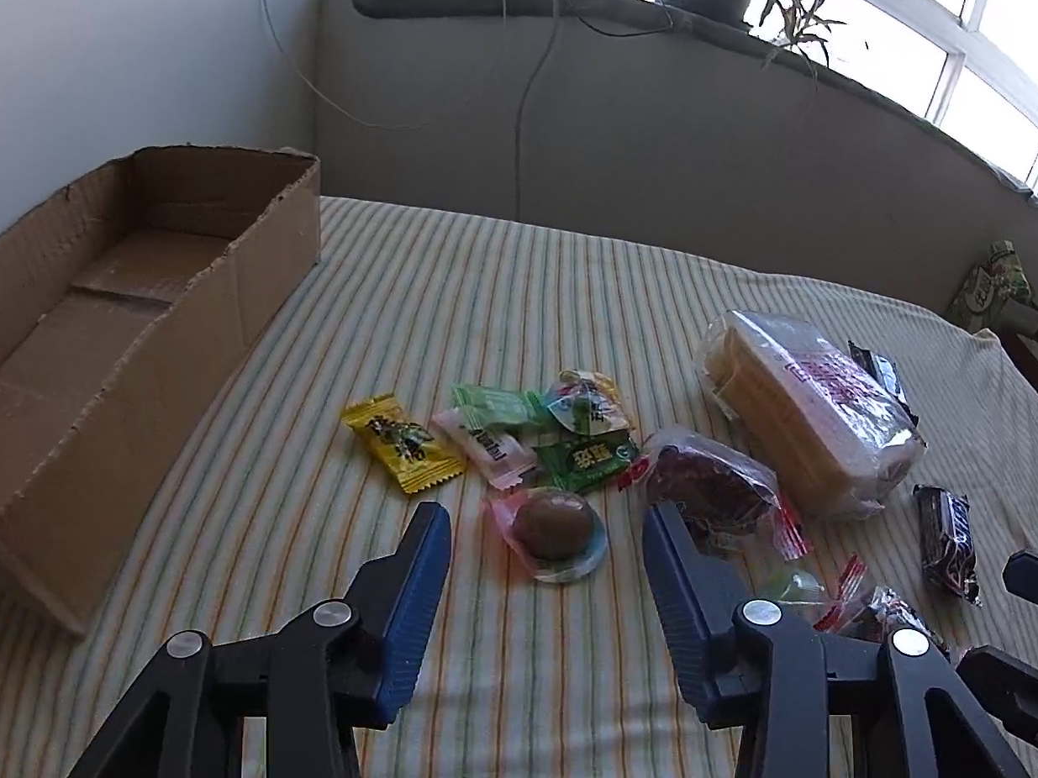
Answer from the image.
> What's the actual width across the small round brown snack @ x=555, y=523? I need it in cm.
Approximately 2.8 cm.
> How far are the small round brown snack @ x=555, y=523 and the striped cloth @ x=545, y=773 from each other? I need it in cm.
I'd say 8.3 cm.
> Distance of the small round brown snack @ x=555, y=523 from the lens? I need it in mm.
Approximately 170 mm.
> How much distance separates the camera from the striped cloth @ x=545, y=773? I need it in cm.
Looks like 11.6 cm.
